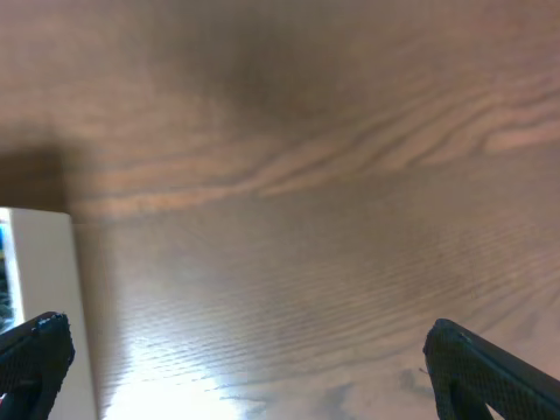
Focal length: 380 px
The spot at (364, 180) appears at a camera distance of 14.1 inches.
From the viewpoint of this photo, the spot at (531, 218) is 15.2 inches away.
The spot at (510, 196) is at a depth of 15.1 inches.
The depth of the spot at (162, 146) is 12.8 inches.
